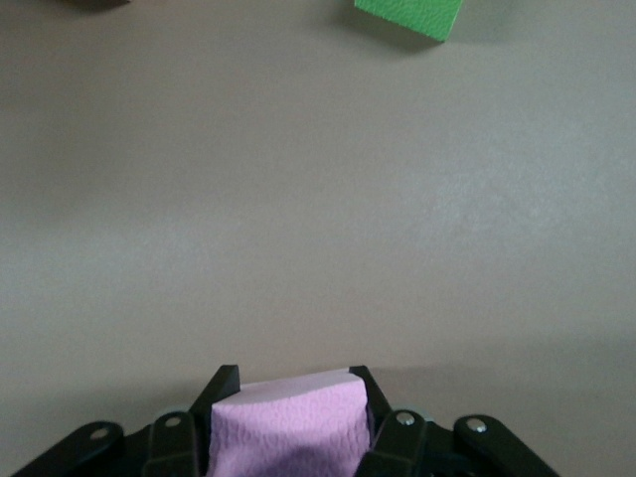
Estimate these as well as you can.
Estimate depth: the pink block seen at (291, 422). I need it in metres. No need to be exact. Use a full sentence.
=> Measured from the camera, the pink block seen at (291, 422) is 0.12 m away.
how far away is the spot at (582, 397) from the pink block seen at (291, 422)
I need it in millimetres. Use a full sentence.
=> Going straight from the pink block seen at (291, 422) to the spot at (582, 397) covers 165 mm.
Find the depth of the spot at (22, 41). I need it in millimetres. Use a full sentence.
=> The z-distance from the camera to the spot at (22, 41) is 251 mm.
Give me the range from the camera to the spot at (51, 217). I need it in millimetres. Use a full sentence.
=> Relative to the camera, the spot at (51, 217) sits at a depth of 233 mm.
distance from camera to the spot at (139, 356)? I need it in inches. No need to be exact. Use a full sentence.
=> From where the picture was taken, the spot at (139, 356) is about 9 in away.
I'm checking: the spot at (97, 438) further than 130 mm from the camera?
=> no
